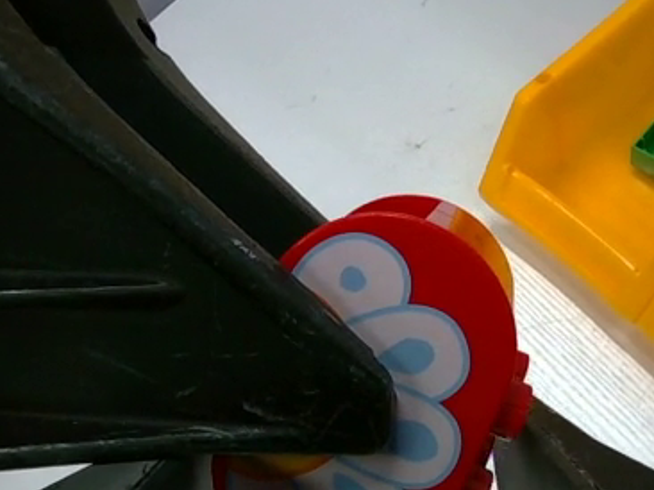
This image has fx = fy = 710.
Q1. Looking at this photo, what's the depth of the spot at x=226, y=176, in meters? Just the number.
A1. 0.137

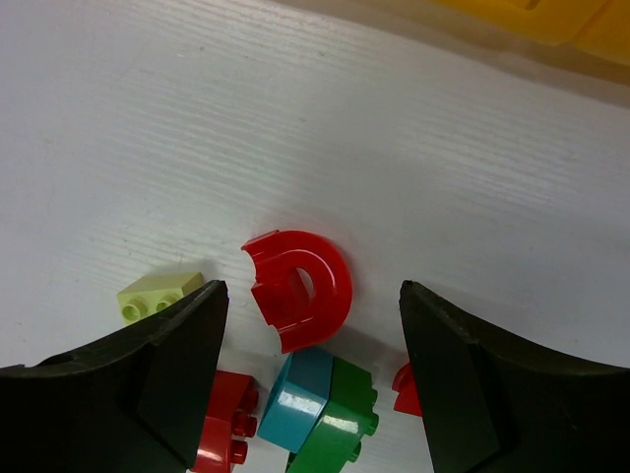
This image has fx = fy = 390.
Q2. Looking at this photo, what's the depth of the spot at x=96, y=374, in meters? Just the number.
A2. 0.065

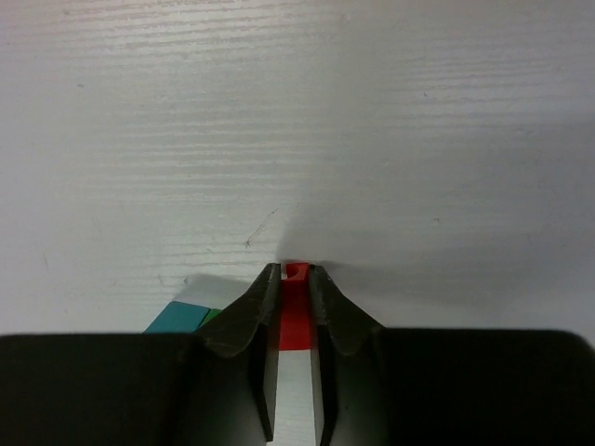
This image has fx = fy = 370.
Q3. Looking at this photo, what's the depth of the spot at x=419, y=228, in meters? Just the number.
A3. 0.139

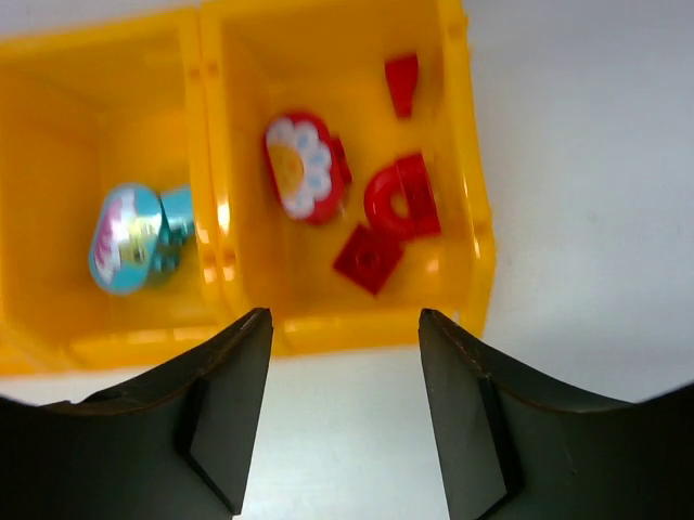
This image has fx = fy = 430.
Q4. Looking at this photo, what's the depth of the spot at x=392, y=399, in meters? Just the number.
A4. 0.257

